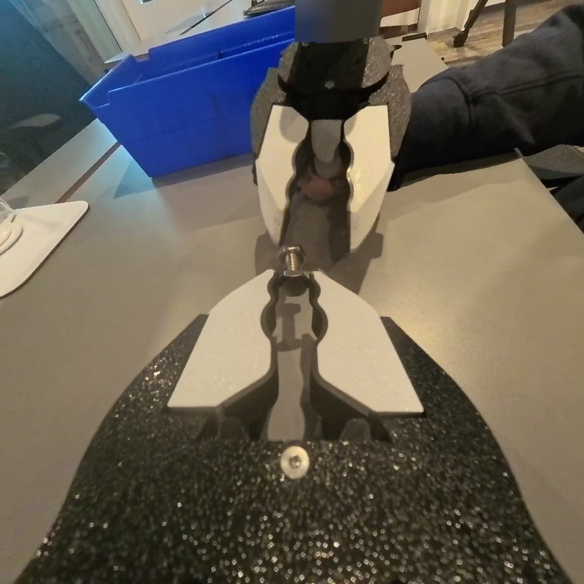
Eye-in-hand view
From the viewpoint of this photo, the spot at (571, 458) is 11.4 centimeters away.
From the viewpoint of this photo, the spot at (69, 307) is 23.6 centimeters away.
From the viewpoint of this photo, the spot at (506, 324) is 15.4 centimeters away.
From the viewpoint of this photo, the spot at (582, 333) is 14.3 centimeters away.
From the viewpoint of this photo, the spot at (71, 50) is 273.0 centimeters away.
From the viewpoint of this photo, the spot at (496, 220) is 20.1 centimeters away.
